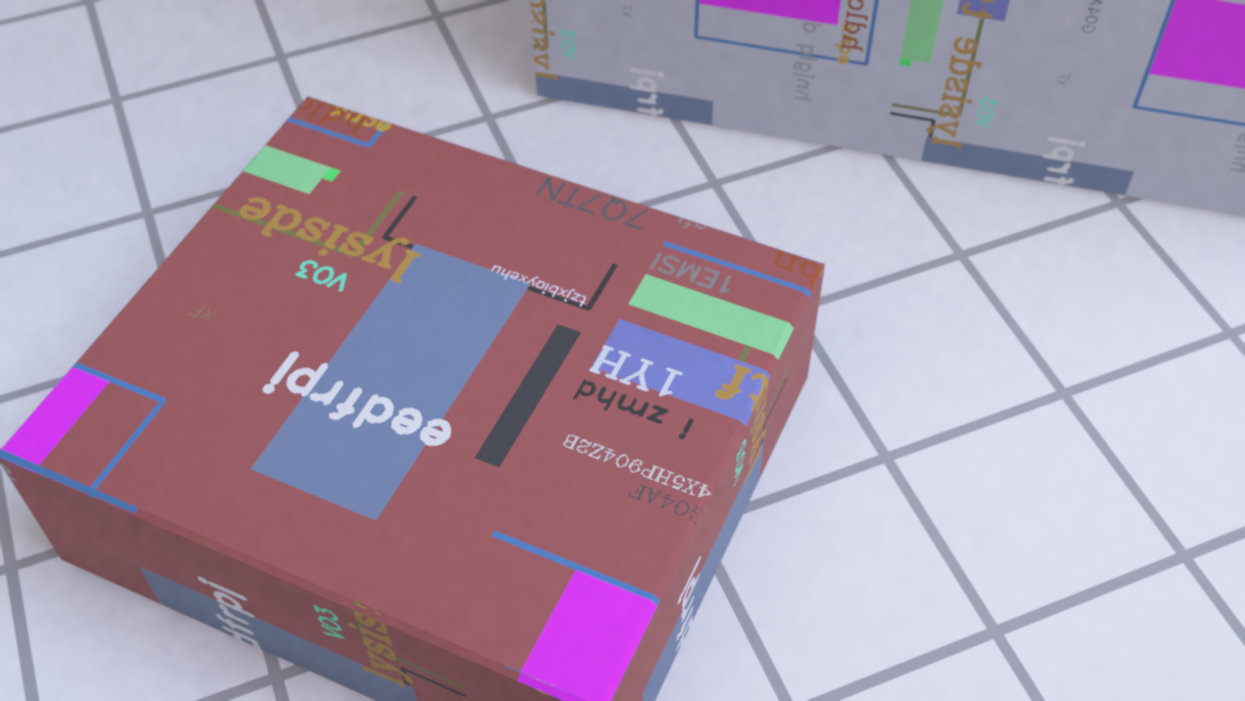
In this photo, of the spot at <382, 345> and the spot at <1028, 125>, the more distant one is the spot at <1028, 125>.
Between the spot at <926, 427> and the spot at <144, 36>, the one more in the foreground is the spot at <926, 427>.
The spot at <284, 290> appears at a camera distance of 194 mm.
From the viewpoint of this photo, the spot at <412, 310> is 192 mm away.
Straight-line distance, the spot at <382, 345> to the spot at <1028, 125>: 114 mm.
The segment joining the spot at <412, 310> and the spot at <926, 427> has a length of 78 mm.
